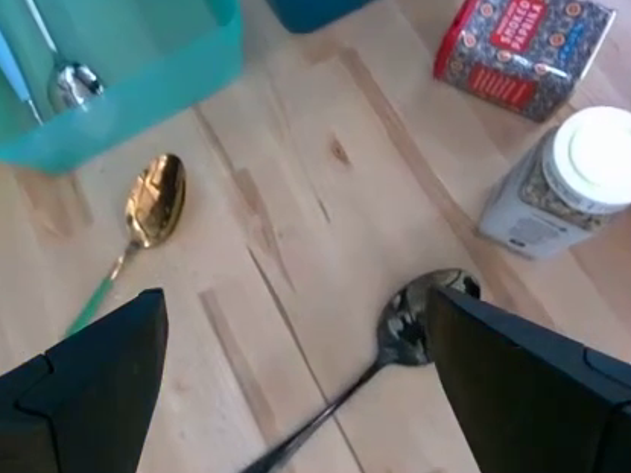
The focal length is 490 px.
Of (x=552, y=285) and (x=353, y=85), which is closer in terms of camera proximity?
(x=552, y=285)

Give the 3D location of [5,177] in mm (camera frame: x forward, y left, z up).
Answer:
(341, 228, 44)

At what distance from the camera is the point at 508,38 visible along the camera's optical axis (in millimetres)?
308

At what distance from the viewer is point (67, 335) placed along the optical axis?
12.27 inches

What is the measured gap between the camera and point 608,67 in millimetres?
349

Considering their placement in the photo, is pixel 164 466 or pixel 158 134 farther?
pixel 158 134

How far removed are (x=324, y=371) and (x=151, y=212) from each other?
0.482ft

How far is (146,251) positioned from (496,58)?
0.821 ft

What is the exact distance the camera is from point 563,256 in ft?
1.051

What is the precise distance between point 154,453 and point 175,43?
0.940 feet

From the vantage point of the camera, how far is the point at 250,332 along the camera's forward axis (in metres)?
0.312

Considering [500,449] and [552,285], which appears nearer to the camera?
[500,449]

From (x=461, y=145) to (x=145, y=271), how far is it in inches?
8.90

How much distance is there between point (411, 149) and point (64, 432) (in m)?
0.307

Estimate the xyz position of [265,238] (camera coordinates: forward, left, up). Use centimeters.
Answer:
(32.7, 3.4, -0.1)

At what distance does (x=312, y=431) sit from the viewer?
0.975ft

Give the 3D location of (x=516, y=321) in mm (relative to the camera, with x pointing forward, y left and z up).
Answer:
(90, -34, -15)

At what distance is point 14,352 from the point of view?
0.311 m

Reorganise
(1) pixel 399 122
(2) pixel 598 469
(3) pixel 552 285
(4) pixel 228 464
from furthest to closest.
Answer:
(1) pixel 399 122, (3) pixel 552 285, (4) pixel 228 464, (2) pixel 598 469

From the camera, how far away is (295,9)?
0.330m

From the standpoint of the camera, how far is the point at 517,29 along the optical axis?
30.9 centimetres

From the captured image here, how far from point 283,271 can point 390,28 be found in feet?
0.627

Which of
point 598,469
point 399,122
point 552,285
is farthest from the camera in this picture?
point 399,122
